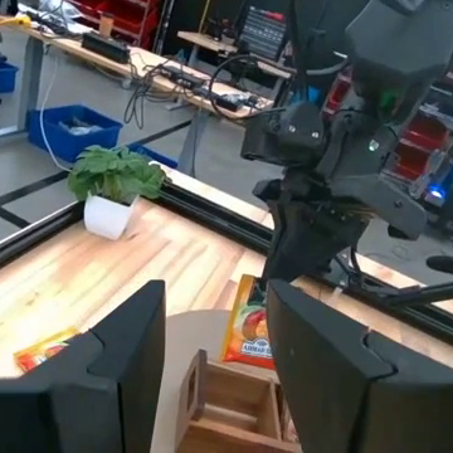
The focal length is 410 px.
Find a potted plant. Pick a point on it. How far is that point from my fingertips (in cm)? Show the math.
Where the fingertips would meet: at (218, 301), depth ≈ 11.0 cm
Potted plant: at (115, 175), depth ≈ 55.7 cm
Forward = object depth - fingertip depth = 55.7 - 11.0 = 44.7 cm
Right of the fingertips ≈ -10.0 cm
Down from the fingertips ≈ -9.4 cm
Total distance = sqrt(forward^2 + right^2 + down^2) = sqrt(44.7^2 + (-10.0)^2 + (-9.4)^2) = 46.8 cm
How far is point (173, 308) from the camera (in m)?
0.53
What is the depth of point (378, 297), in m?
0.68
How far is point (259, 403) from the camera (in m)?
0.41
